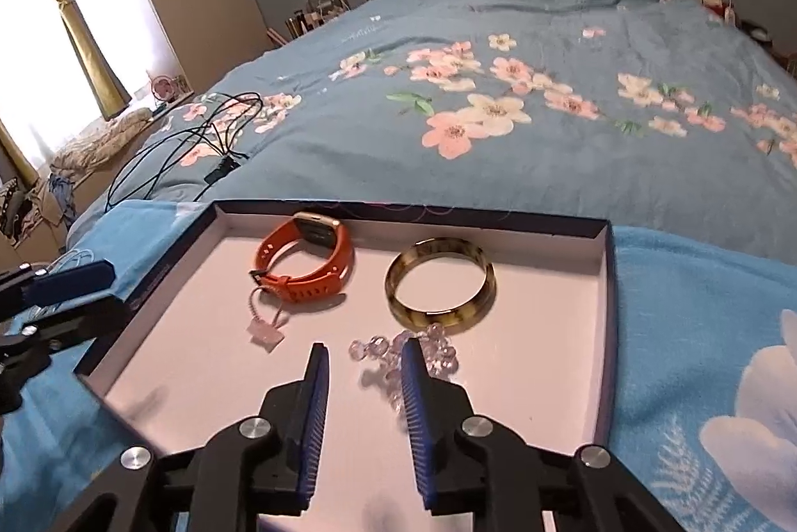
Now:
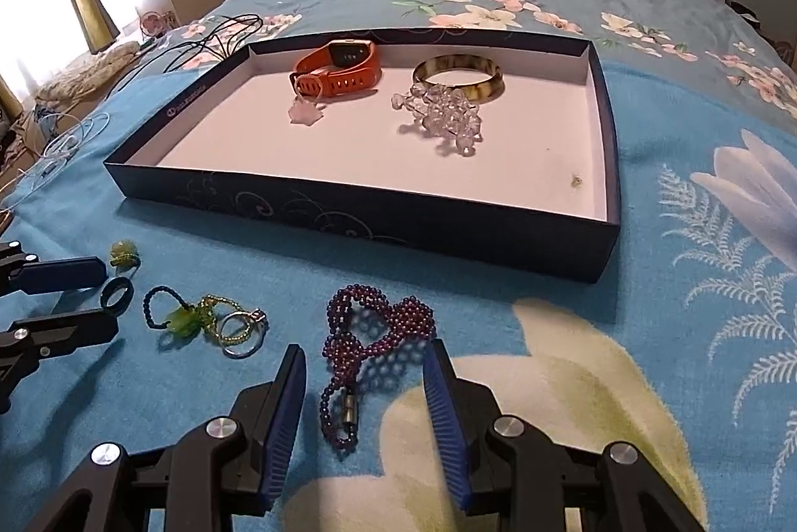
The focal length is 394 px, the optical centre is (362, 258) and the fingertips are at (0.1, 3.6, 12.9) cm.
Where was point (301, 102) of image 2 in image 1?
[261, 316]
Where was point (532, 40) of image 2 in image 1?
[535, 219]
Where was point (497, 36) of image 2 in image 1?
[490, 216]
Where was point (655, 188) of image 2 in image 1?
[652, 464]
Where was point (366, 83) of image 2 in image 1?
[332, 289]
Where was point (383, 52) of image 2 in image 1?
[356, 230]
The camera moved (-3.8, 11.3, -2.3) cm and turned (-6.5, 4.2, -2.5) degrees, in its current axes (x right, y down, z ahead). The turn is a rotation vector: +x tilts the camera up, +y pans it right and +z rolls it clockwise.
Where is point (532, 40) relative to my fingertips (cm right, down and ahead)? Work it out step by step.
Match in image 1: (535, 219)
Lens distortion: too large to triangulate
Estimated depth: about 22.7 cm
Right of the camera: about 11.9 cm
Down from the camera: about -15.3 cm
From the fingertips = (right, down, depth) - fingertips = (11.9, -15.3, 22.7) - (0.1, 3.6, 12.9) = (11.8, -18.9, 9.8) cm
Between the fingers? no
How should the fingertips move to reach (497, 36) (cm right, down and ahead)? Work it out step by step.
Match in image 1: (490, 216)
Lens distortion: too large to triangulate
Estimated depth: about 23.8 cm
Right of the camera: about 9.6 cm
Down from the camera: about -15.8 cm
From the fingertips = (right, down, depth) - fingertips = (9.6, -15.8, 23.8) - (0.1, 3.6, 12.9) = (9.5, -19.4, 10.9) cm
Between the fingers? no
